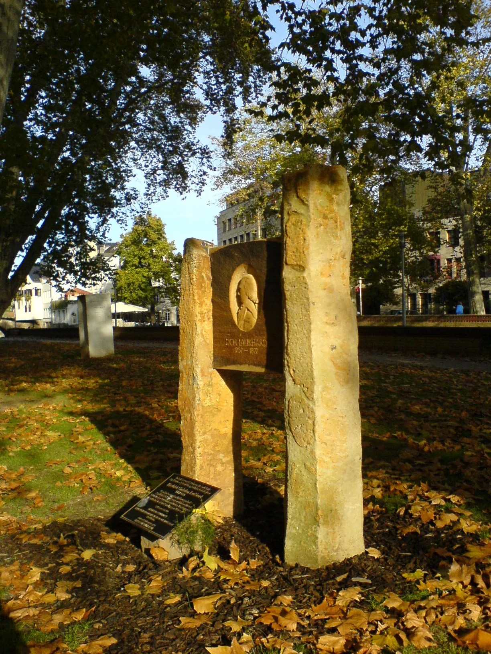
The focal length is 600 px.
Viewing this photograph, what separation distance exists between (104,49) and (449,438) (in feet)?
33.4

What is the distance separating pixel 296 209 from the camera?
390 centimetres

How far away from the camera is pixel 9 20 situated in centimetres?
655

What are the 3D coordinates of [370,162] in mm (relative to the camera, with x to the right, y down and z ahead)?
(1921, -2540, 9281)

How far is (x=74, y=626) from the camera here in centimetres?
347

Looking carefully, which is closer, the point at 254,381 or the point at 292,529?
the point at 292,529

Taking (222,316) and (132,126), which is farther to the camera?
(132,126)

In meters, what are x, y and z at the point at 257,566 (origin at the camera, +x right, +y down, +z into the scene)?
(0.08, 1.64, 4.12)

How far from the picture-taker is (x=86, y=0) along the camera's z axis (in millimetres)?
12102

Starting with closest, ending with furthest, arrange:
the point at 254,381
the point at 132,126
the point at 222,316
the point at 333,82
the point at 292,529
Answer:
the point at 292,529 → the point at 222,316 → the point at 333,82 → the point at 254,381 → the point at 132,126

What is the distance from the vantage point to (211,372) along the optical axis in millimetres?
4945

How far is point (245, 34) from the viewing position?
40.6 feet

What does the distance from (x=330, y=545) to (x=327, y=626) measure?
0.72 meters

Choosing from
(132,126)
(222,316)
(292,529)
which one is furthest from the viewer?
(132,126)

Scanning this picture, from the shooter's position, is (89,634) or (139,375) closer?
(89,634)

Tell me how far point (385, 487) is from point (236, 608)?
233cm

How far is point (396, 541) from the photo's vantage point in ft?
14.0

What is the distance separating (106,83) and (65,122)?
164cm

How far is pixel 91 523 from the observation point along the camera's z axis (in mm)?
5164

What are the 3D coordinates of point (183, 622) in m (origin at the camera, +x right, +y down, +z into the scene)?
(-0.35, 1.69, 3.44)

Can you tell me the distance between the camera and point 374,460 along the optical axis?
6324 millimetres

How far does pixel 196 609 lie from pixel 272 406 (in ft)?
18.9

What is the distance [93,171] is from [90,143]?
161 cm
